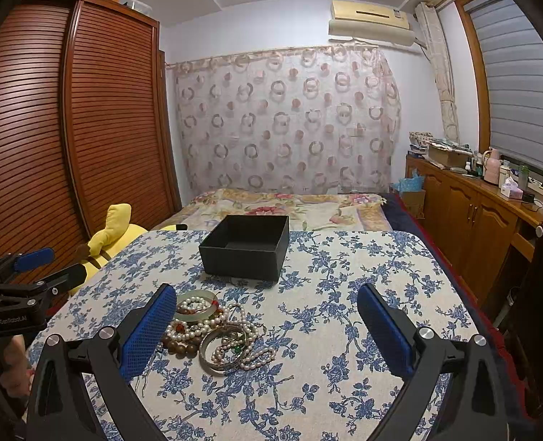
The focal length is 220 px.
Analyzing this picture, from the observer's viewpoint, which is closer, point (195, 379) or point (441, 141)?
point (195, 379)

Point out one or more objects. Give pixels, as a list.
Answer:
- silver bangle [218,349]

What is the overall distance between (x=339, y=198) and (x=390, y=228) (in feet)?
1.614

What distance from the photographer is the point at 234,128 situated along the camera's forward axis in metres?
2.101

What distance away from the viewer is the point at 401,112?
70.19 inches

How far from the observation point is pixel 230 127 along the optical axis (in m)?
2.099

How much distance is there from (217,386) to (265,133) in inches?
85.57

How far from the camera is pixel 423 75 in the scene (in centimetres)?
153.3

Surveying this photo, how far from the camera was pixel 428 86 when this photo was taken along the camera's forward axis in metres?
1.571

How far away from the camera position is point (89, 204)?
0.739 meters

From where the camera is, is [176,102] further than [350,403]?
Yes

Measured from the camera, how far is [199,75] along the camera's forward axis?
189.0 centimetres

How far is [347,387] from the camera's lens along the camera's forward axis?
0.551 ft

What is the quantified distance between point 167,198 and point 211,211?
0.355 m

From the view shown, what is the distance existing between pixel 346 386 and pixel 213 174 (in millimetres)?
2364

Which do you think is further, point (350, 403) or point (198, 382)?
point (198, 382)

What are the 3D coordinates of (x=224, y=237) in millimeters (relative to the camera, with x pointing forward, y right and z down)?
(436, -94, 33)

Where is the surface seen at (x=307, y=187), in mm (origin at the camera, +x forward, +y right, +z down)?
(2259, 368, -340)
